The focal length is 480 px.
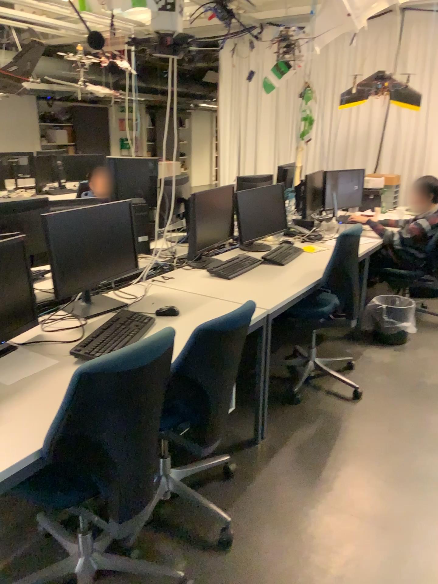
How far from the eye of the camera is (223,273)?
2836 mm

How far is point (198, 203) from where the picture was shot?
9.50ft

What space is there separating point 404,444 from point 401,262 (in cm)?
191

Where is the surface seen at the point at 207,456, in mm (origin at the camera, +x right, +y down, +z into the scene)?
(-49, 803, 2279)

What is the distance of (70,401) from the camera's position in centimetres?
119

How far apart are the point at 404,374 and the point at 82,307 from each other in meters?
2.20

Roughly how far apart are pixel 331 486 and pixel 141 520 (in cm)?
102

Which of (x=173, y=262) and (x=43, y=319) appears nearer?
(x=43, y=319)

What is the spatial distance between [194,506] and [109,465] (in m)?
0.85

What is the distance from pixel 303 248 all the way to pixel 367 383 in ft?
3.34

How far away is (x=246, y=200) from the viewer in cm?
336

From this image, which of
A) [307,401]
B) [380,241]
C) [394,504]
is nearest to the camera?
[394,504]

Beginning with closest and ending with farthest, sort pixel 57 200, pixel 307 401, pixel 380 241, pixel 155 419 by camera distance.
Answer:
pixel 155 419, pixel 57 200, pixel 307 401, pixel 380 241

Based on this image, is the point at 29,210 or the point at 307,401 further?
the point at 307,401

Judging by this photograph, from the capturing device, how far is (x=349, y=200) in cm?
467

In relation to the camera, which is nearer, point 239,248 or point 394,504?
point 394,504

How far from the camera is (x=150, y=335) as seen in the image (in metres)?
1.32

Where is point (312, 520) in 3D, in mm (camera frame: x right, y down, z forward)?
(391, 970, 2004)

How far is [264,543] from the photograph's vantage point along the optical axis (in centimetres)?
189

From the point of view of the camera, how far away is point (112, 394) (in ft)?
4.08

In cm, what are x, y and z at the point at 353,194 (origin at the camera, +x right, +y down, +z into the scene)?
(131, -89, 469)

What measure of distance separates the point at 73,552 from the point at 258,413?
1114 millimetres

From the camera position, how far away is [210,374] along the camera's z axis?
5.49 feet
